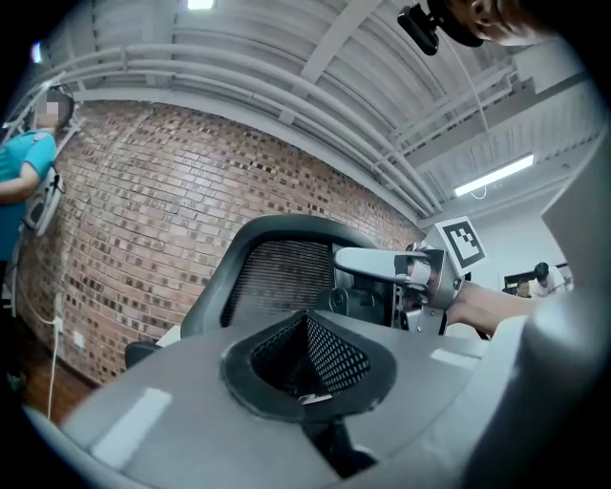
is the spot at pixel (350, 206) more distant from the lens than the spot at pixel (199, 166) Yes
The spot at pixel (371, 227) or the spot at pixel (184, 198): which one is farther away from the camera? The spot at pixel (371, 227)
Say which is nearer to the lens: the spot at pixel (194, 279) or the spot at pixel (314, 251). The spot at pixel (314, 251)
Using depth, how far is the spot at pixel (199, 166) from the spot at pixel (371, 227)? About 66.4 inches
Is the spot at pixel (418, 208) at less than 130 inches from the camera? Yes
